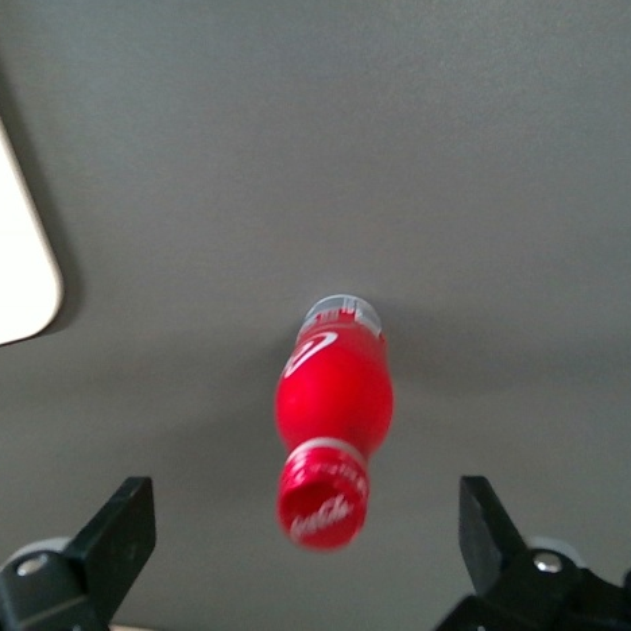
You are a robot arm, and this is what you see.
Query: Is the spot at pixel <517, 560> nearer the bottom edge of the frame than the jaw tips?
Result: Yes.
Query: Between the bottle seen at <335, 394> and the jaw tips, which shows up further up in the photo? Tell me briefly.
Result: In the photo, the bottle seen at <335, 394> appears further up.
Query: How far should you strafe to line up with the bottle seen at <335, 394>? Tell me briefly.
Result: 1.0 cm to the right, roughly.
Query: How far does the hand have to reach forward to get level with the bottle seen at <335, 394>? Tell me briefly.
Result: About 4.2 cm along the axis.
